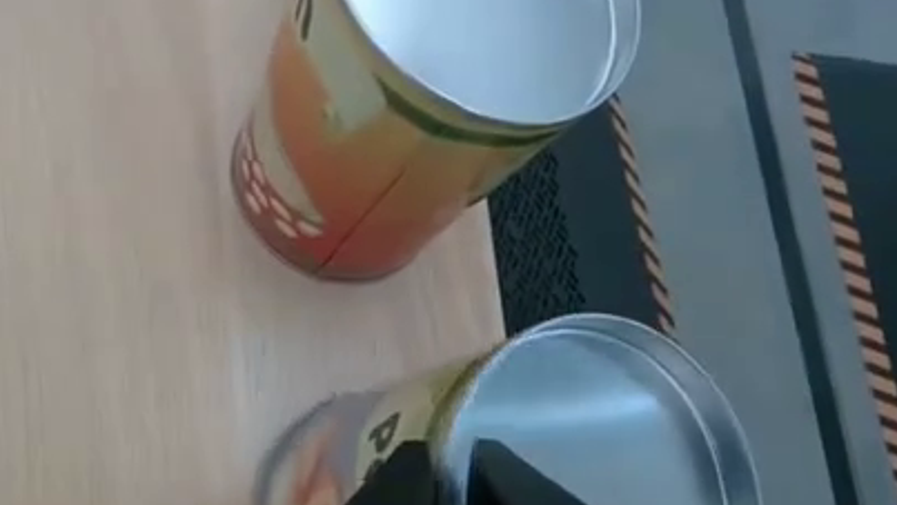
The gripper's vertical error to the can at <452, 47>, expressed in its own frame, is 6 centimetres up.
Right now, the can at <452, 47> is 7 centimetres from the gripper tips.
